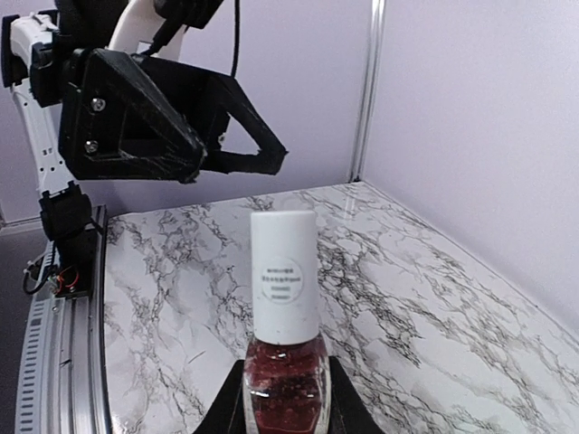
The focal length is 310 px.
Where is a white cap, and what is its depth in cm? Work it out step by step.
Location: (284, 235)
Edges: (252, 278), (316, 277)
Size in the image = sqrt((316 - 252)**2 + (278 - 277)**2) = 64 px
Actual size ~ 1.4 cm
Distance = focal length * actual size / size in the image = 310 * 1.4 / 64 = 6.8 cm
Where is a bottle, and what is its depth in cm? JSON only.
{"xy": [286, 370], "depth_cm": 6.5}
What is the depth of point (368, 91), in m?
0.86
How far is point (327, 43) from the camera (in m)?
0.75
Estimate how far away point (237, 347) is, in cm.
38.1
